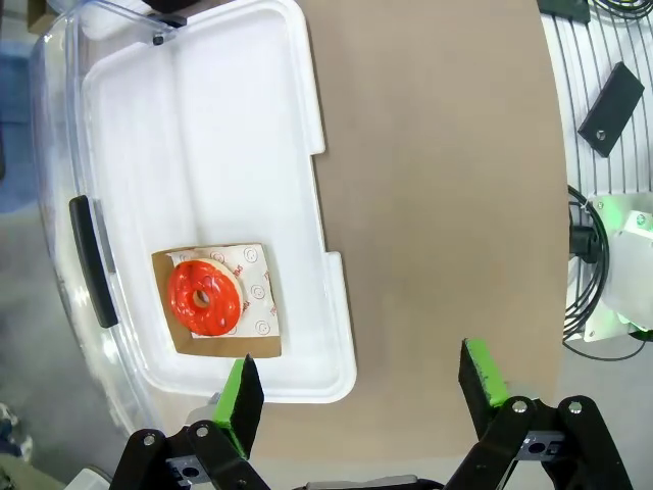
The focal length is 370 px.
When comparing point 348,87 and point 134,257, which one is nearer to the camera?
point 348,87

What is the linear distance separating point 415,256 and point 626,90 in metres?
0.436

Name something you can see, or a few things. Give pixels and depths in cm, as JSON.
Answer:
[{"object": "red donut", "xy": [205, 298], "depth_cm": 40.8}]

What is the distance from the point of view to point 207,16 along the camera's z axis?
0.328m

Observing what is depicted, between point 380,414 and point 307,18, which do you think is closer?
point 307,18

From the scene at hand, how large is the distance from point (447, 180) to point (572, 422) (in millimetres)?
300

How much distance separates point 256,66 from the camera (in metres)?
0.351

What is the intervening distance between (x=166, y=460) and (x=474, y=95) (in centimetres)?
37.6

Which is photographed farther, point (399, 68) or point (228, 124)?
point (228, 124)

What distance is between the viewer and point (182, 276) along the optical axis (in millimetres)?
392

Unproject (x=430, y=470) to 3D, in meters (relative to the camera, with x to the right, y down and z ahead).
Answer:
(0.148, 0.313, 0.447)

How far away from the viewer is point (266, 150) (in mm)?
372

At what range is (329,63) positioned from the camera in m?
0.345

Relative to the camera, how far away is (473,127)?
0.336 m

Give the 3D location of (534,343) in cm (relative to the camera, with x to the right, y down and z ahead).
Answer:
(24.4, 11.0, 37.7)

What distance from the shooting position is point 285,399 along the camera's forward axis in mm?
418

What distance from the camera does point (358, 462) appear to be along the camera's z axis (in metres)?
0.462

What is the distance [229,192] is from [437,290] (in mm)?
248
